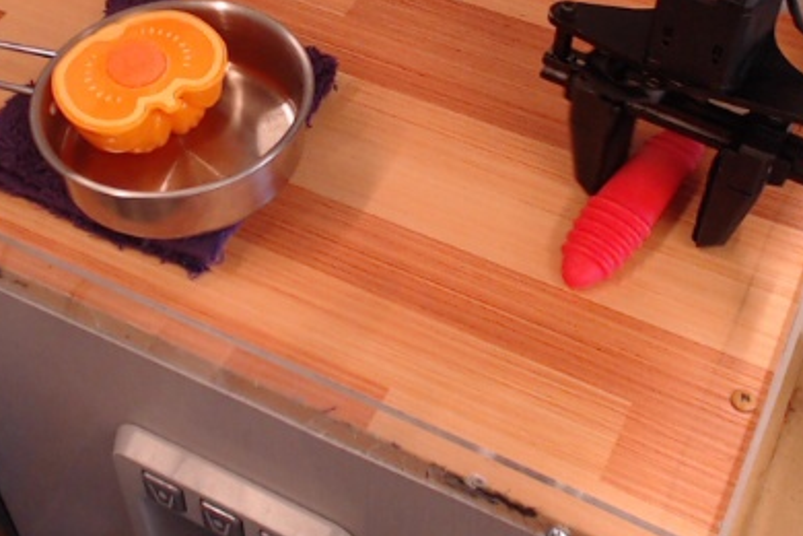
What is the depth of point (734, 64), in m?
0.386
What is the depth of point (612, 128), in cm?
43.7
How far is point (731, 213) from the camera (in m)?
0.414
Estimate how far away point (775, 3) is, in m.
0.403
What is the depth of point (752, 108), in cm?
39.1
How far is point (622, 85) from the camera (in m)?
0.422
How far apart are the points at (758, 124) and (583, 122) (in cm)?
5.9
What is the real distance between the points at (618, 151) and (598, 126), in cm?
3.8
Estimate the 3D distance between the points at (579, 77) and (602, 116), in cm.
1.5
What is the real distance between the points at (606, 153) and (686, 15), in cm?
7.7
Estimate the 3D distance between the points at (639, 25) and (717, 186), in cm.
5.9
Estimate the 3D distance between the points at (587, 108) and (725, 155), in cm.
4.9
